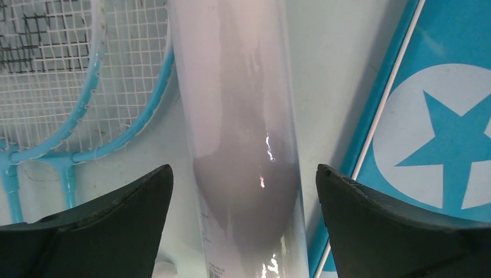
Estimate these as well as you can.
find the forward offset of the tube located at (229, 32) from the fingertips along the approach axis
A rough figure will do.
=> Around 4 centimetres to go.
